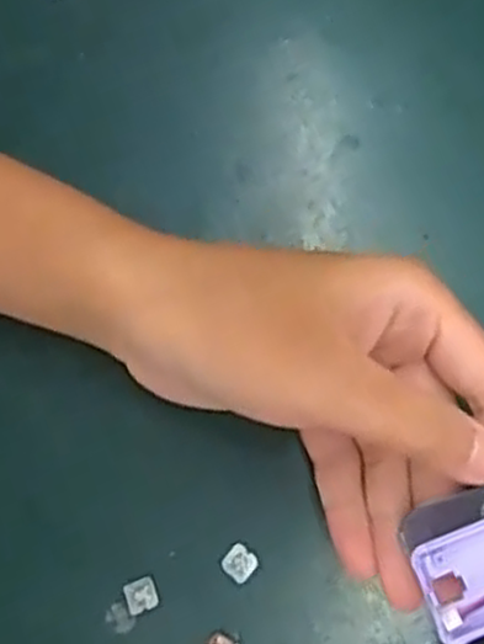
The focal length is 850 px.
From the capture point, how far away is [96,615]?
0.316 metres

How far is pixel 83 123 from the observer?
35.9 centimetres

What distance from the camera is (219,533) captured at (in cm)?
31.5

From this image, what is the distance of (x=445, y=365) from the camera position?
0.818 ft

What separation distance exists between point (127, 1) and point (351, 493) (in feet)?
0.735

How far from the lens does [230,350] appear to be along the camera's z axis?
0.779 ft

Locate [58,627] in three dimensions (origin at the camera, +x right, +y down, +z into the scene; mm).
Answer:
(-60, 100, 316)

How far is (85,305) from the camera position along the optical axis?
0.259 meters

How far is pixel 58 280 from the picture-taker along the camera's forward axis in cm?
26.1

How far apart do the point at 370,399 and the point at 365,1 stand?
0.668 ft

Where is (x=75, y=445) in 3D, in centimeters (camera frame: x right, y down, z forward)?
(-5.7, 4.1, 31.5)

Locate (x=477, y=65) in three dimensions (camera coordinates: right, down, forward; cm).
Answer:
(10.4, -11.3, 35.4)

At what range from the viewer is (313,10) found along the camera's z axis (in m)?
0.358

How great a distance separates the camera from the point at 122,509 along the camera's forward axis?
1.037ft

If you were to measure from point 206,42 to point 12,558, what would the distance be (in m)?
0.213

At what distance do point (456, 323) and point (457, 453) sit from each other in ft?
0.120
